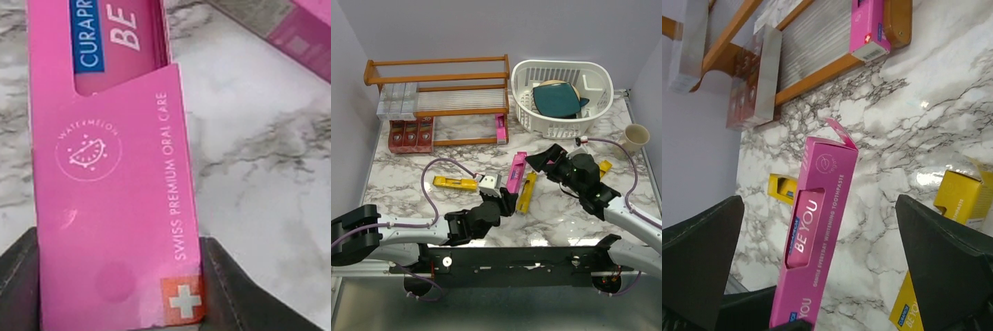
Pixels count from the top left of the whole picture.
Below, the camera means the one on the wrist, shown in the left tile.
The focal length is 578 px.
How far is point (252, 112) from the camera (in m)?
0.36
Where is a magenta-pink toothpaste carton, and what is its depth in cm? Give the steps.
Location: (106, 100)
Edges: (30, 94), (180, 87)
Span in pixels = √((180 − 30)² + (94 − 87)²) = 150 px
Physical span ≈ 3.6 cm
Distance from the camera = focal length × physical span ÷ span in pixels = 578 × 3.6 ÷ 150 = 13.9 cm
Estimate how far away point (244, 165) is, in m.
0.34
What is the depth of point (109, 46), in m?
0.15
